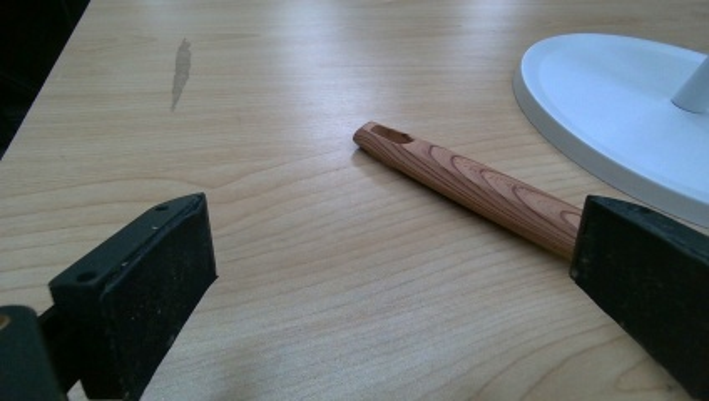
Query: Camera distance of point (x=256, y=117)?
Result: roughly 19.9 centimetres
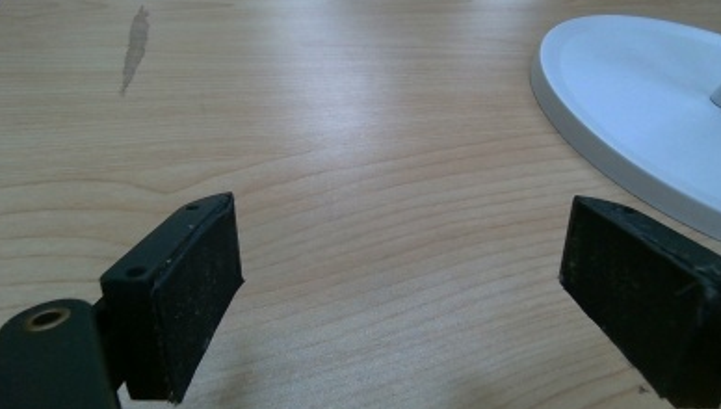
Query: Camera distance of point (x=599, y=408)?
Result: roughly 11.2 centimetres
